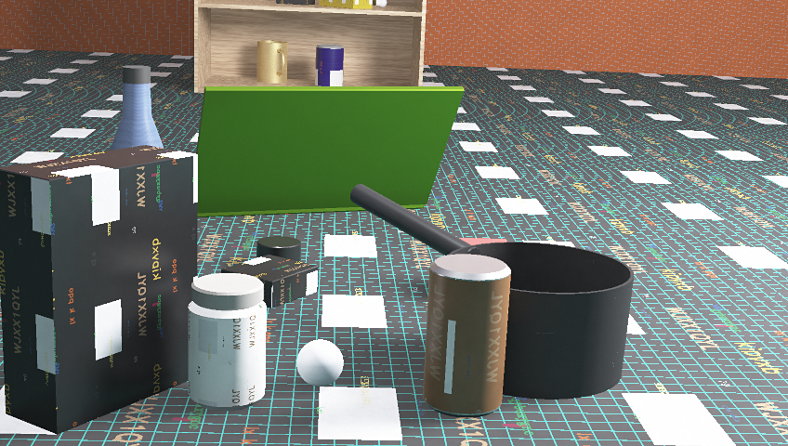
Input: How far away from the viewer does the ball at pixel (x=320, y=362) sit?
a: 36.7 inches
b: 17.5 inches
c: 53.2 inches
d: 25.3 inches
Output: a
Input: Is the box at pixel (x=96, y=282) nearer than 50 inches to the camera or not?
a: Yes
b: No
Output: a
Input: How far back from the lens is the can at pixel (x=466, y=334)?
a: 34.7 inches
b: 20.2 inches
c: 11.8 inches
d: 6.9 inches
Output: a
